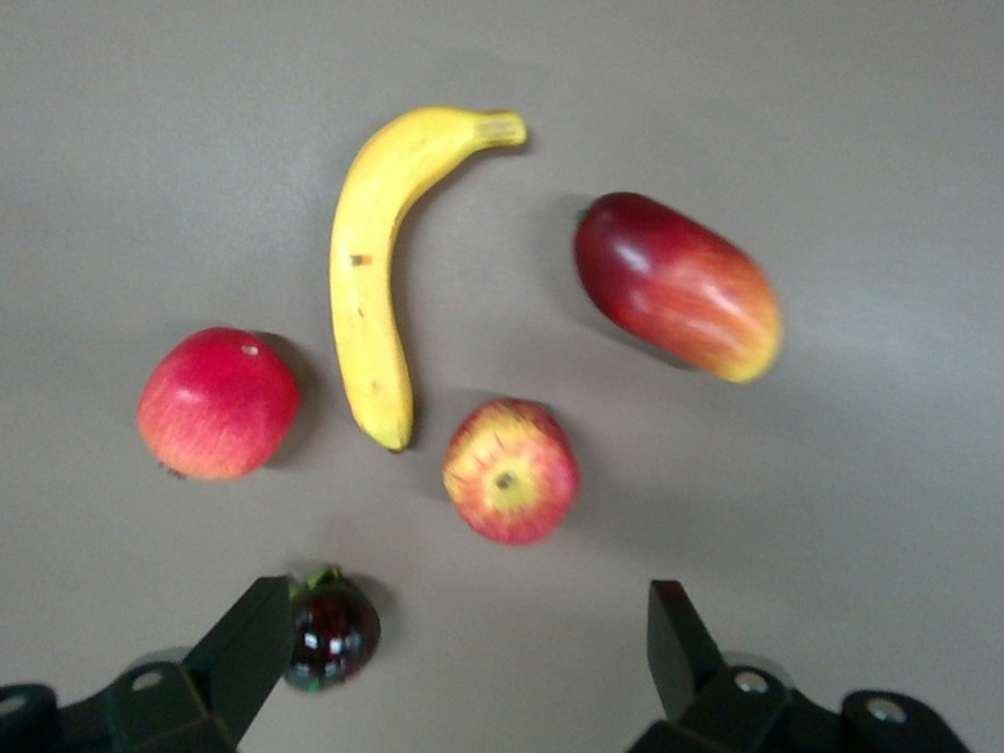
**Starting above the curved yellow banana at (413, 152), does the gripper need to move right in the image to reach the small red apple at (217, 408)?**
no

**If this image were projected onto a thin screen and watched from in front of the screen, would the small red apple at (217, 408) appear to the left or right of the curved yellow banana at (413, 152)?**
left

**Turn the image upside down: which of the curved yellow banana at (413, 152) or the small red apple at (217, 408) would now appear higher?**
the small red apple

